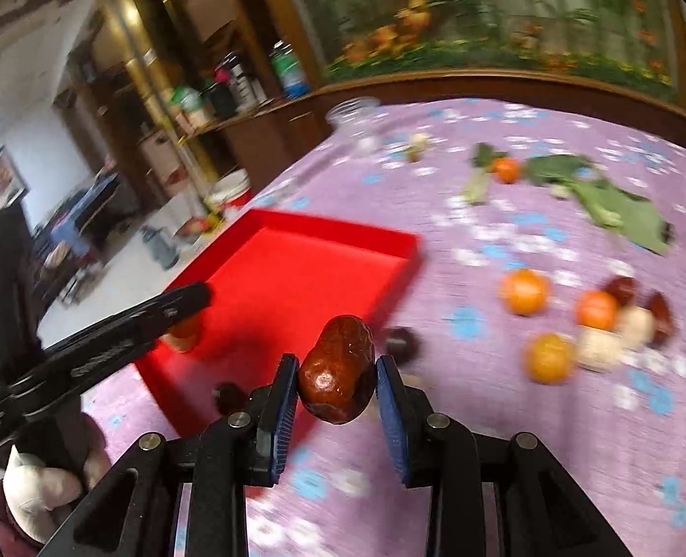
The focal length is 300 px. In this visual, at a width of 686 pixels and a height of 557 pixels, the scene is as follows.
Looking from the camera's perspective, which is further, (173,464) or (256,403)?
(256,403)

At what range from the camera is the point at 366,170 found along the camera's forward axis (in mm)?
420

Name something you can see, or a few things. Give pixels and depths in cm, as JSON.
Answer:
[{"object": "large red date", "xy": [336, 369], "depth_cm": 10.3}, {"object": "dark round fruit", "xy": [400, 342], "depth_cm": 19.2}]

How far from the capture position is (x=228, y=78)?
4.788 ft

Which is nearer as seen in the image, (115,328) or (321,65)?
(115,328)

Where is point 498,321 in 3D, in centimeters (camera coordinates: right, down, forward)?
(11.5, 3.1, 19.9)

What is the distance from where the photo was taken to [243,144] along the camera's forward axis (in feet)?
4.98

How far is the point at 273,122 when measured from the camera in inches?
52.17

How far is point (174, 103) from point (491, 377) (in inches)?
84.58

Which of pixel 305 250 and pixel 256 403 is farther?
pixel 305 250

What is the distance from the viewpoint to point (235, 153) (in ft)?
5.22

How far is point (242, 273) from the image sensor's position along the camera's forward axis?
0.33m

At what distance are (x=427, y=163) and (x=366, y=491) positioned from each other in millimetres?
391

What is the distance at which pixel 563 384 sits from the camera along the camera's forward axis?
149mm

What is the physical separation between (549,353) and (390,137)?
453mm

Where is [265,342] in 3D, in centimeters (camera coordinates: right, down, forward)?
(-6.7, 5.5, 24.9)

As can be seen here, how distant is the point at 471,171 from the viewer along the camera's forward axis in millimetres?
346

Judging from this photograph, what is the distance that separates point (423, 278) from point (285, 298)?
129 mm
